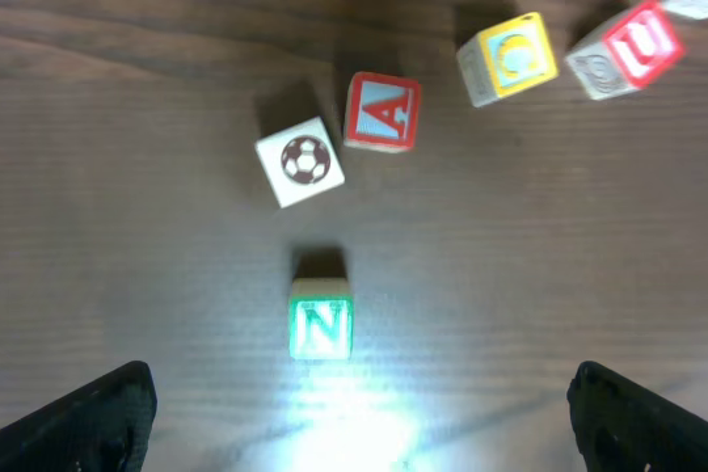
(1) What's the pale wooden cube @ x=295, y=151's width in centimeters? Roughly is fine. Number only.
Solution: 3
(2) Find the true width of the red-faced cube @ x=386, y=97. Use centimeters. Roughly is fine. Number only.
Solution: 3
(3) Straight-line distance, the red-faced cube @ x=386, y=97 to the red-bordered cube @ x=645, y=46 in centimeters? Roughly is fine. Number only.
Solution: 12
